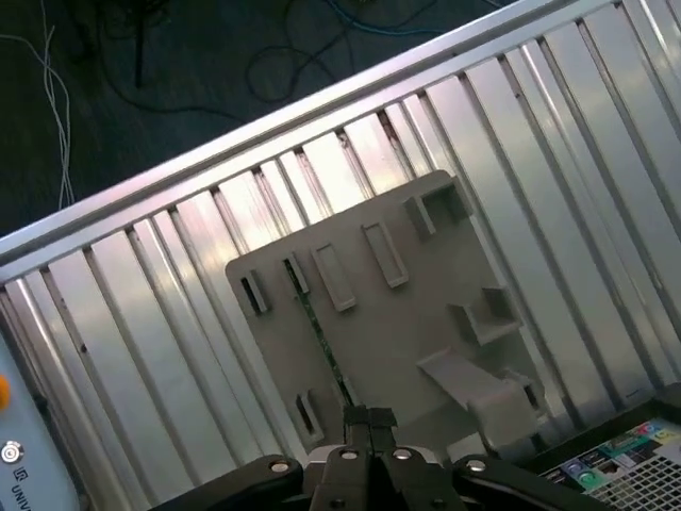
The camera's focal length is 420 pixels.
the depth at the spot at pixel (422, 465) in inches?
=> About 4.2 inches.
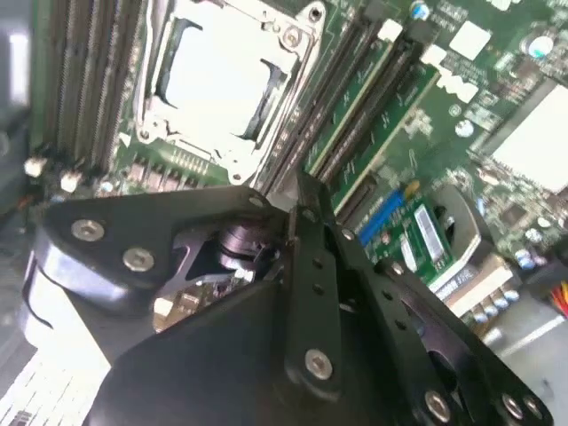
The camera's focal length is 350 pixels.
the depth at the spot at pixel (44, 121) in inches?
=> About 7.6 inches.
